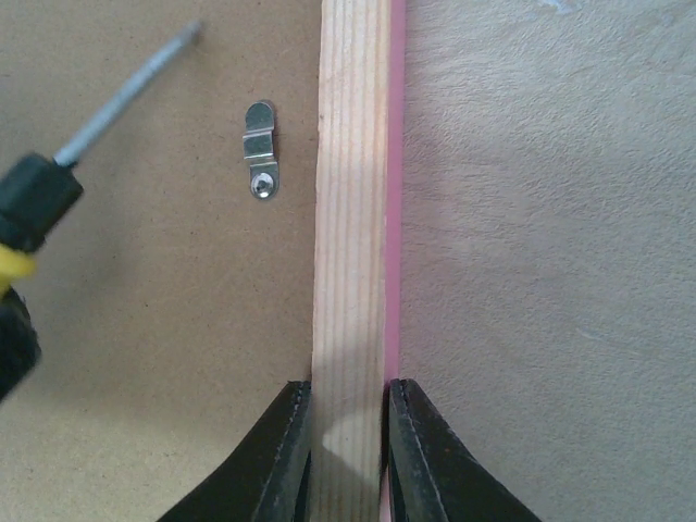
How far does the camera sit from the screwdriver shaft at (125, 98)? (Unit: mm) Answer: 121
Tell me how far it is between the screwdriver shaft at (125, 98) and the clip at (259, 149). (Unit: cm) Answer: 4.4
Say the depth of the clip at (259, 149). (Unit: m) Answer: 0.114
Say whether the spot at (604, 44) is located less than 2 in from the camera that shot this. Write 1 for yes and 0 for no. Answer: 0
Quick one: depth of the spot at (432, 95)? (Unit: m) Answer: 0.103
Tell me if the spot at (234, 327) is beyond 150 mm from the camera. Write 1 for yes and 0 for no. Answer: 0
